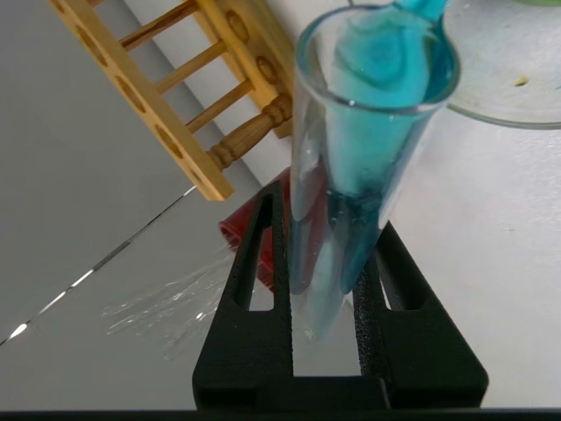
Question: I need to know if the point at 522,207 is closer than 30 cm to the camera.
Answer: Yes

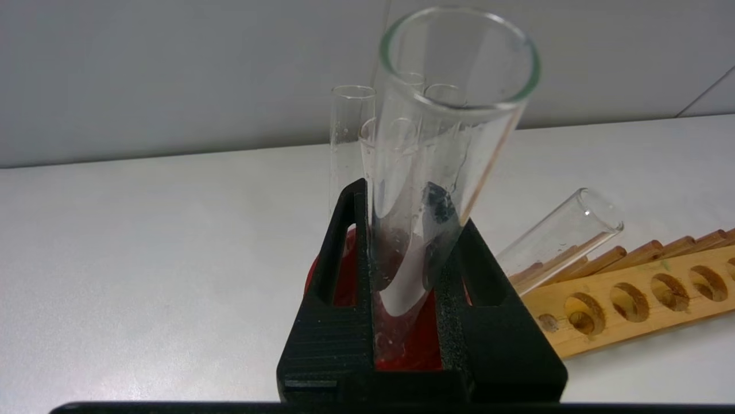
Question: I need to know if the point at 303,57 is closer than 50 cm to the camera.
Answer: Yes

